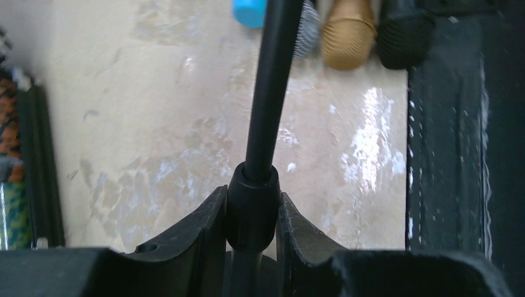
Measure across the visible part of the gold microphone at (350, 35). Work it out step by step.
True span ≈ 4.8 cm
Edges: (321, 35), (376, 35)
Span in pixels = 376 − 321 = 55 px
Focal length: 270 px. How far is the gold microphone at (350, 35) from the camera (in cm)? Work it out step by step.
Depth = focal length × true span / span in pixels = 270 × 4.8 / 55 = 23.6 cm
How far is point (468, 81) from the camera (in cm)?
24.5
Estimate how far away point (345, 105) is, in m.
0.26
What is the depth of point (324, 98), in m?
0.27
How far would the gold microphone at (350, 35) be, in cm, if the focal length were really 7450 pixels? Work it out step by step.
Depth = focal length × true span / span in pixels = 7450 × 4.8 / 55 = 650.2 cm
